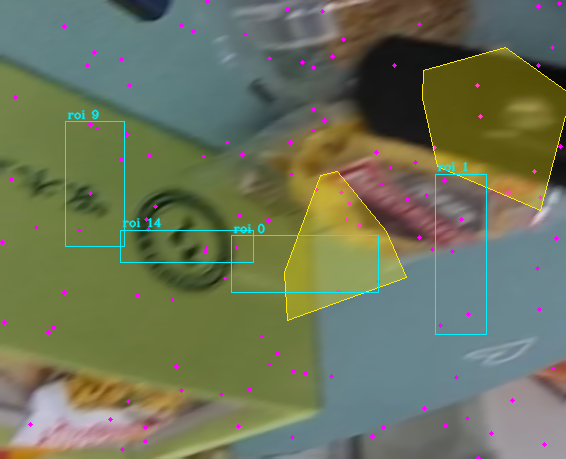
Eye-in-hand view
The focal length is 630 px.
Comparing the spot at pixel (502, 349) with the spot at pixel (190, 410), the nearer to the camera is the spot at pixel (190, 410).
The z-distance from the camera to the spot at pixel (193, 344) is 187 mm.
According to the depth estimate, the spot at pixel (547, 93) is 74 mm from the camera.
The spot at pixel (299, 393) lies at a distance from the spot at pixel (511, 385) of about 574 mm.
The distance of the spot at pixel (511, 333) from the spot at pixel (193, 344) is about 281 mm.
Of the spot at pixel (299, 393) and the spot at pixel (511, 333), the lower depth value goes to the spot at pixel (299, 393).
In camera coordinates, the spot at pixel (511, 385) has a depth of 696 mm.
